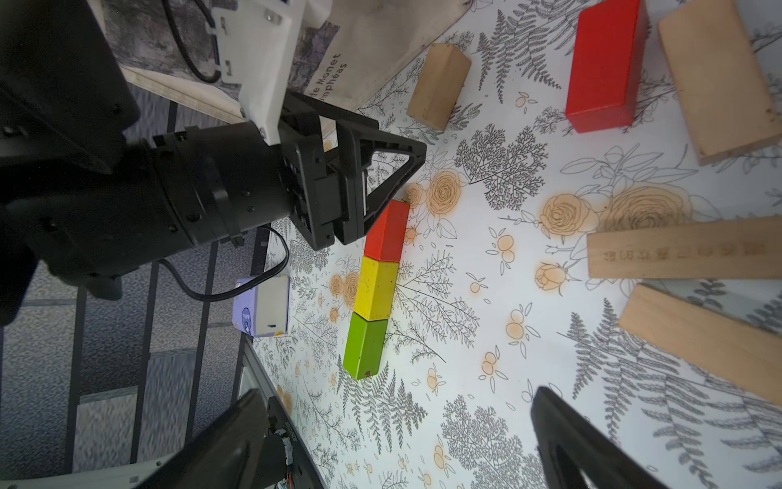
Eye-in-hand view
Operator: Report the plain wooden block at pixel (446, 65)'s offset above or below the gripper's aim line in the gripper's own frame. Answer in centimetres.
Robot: Up: 11.3 centimetres
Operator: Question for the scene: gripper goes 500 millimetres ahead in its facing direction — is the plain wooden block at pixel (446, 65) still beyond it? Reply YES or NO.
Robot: NO
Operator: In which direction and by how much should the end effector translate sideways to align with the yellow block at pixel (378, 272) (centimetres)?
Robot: Left: 1.8 centimetres
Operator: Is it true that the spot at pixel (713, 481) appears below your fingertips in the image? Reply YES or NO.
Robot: YES
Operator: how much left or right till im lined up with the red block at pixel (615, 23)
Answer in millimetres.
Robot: Right: 117 millimetres
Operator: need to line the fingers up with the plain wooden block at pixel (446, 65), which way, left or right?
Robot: Right
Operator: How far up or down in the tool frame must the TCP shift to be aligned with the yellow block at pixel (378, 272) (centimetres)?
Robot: Down: 6.1 centimetres
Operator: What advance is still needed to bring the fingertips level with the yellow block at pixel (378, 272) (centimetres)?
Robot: 17.9 centimetres
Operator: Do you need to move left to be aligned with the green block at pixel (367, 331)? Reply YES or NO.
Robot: YES
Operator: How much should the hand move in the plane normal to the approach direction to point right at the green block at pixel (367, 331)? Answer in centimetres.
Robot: Left: 3.0 centimetres / down: 11.6 centimetres
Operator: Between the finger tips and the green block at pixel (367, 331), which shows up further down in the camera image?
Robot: The finger tips
